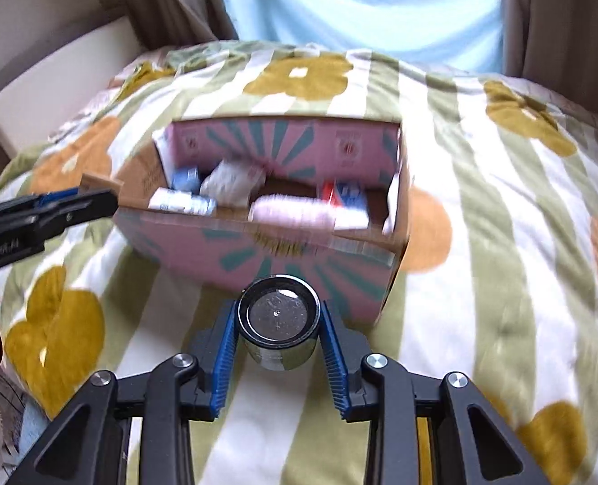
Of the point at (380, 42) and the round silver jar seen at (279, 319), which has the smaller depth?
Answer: the round silver jar seen at (279, 319)
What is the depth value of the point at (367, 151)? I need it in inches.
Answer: 11.5 in
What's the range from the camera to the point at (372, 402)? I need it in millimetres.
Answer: 65 mm
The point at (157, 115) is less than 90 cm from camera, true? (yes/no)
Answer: yes
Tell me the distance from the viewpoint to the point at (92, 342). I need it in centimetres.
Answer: 25.2 cm
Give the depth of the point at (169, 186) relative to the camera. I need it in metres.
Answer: 0.354 m
